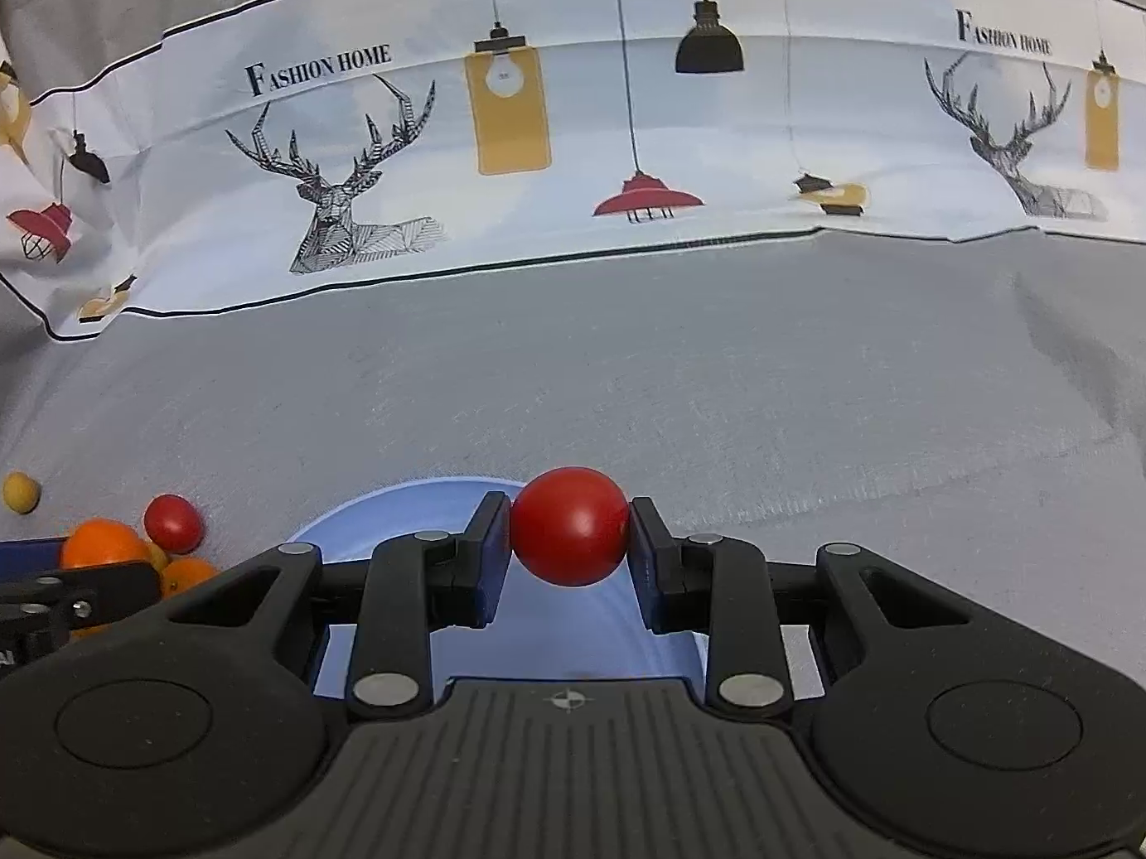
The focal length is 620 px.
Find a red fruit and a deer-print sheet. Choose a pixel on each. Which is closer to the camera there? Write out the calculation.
Red fruit: pixel (568, 518), depth ≈ 13.3 cm
Deer-print sheet: pixel (633, 91), depth ≈ 48.2 cm
Depths: 13.3 < 48.2
Closer to the camera: red fruit
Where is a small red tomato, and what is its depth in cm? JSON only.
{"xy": [172, 521], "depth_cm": 27.0}
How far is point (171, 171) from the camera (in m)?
0.48
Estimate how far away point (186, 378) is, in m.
0.37
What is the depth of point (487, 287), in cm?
40.7
